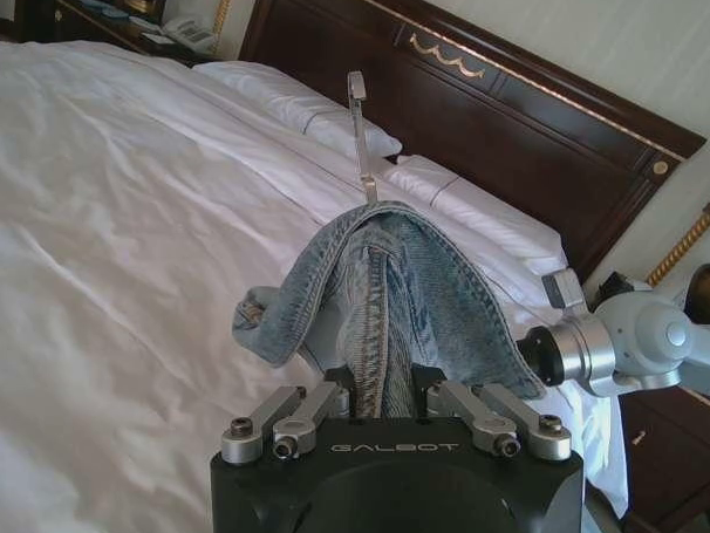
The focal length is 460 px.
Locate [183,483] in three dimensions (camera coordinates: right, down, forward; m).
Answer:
(-0.171, 0.217, 0.457)

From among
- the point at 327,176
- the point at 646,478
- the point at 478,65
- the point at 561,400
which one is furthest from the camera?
the point at 478,65

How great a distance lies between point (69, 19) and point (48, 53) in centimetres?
85.5

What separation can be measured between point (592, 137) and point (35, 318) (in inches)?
72.93

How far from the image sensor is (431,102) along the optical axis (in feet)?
6.49

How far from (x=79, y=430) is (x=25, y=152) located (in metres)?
0.60

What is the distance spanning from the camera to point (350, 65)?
2.09 metres

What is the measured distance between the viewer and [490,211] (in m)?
1.65

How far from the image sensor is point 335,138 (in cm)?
176.6

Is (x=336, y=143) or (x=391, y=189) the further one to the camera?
(x=336, y=143)

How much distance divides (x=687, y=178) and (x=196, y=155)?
1712mm

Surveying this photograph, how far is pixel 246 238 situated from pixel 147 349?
0.37 m

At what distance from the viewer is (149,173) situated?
968 millimetres

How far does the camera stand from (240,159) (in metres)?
1.18

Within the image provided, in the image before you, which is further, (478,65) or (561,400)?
(478,65)

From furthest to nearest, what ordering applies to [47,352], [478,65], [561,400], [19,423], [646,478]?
[478,65]
[646,478]
[561,400]
[47,352]
[19,423]

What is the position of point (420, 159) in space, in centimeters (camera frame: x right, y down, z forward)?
(26.4, -43.0, 187.5)

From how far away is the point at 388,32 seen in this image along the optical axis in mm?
1975

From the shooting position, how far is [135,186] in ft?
2.94

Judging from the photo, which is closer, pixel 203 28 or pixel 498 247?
pixel 498 247

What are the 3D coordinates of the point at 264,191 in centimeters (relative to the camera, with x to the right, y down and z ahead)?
(-21.5, -17.8, 110.3)

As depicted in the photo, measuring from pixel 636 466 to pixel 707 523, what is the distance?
86.4 centimetres

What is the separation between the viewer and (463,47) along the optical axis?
185.5 cm
